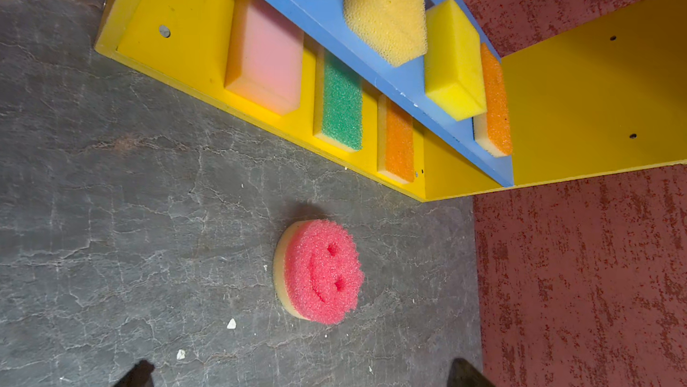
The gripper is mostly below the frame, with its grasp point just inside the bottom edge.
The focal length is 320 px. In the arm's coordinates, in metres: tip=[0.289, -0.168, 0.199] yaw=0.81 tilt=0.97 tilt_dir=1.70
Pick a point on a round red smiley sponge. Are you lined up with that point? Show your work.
Round red smiley sponge: pixel (320, 277)
Going straight down, the gripper lands at: (115, 320)
Offset right in the image ~ 0.175 m
Offset up in the image ~ 0.027 m
Image right, in the arm's axes = (cos(yaw), sin(yaw)) = (cos(0.81), sin(0.81)) = (0.689, 0.724)
Image up, in the arm's axes = (-sin(yaw), cos(yaw)) = (-0.724, 0.689)
Move = offset right * image right + offset up * image up = 0.175 * (0.689, 0.724) + 0.027 * (-0.724, 0.689) = (0.101, 0.145) m
New position = tip + move = (0.289, -0.168) + (0.101, 0.145) = (0.390, -0.023) m
Length of the move = sqrt(0.101**2 + 0.145**2) = 0.177 m
Lined up (within 0.02 m)? 0.177 >= 0.02, so no
